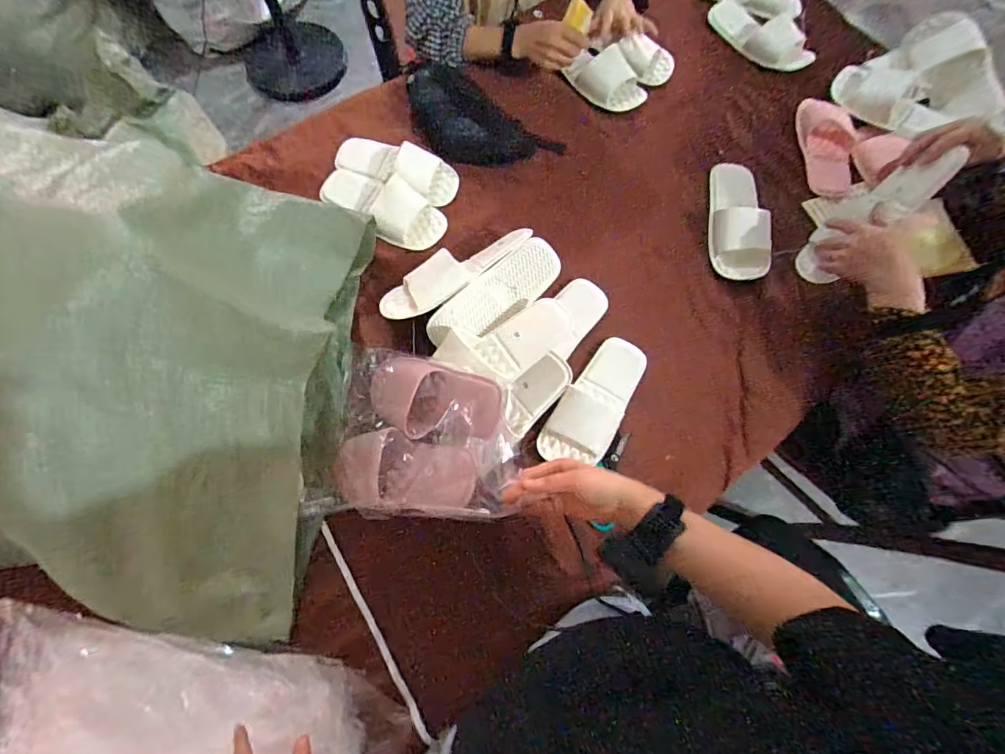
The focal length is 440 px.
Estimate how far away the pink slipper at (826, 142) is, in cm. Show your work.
Edges: (818, 99), (838, 198)
Real size across the view ≈ 19.3 cm
Size in pixels = √((838 − 818)² + (198 − 99)²) = 101 px
Depth = focal length × real size ÷ size in pixels = 440 × 19.3 ÷ 101 = 84.1 cm
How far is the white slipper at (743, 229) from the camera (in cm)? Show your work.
Edges: (740, 164), (739, 281)
Real size across the view ≈ 20.2 cm
Size in pixels = √((740 − 739)² + (281 − 164)²) = 117 px
Depth = focal length × real size ÷ size in pixels = 440 × 20.2 ÷ 117 = 76.0 cm
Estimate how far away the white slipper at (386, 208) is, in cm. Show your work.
Edges: (332, 172), (438, 242)
Real size across the view ≈ 22.2 cm
Size in pixels = √((438 − 332)² + (242 − 172)²) = 127 px
Depth = focal length × real size ÷ size in pixels = 440 × 22.2 ÷ 127 = 76.9 cm
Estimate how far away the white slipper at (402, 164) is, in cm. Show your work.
Edges: (342, 143), (458, 188)
Real size across the view ≈ 22.5 cm
Size in pixels = √((458 − 342)² + (188 − 143)²) = 124 px
Depth = focal length × real size ÷ size in pixels = 440 × 22.5 ÷ 124 = 79.8 cm
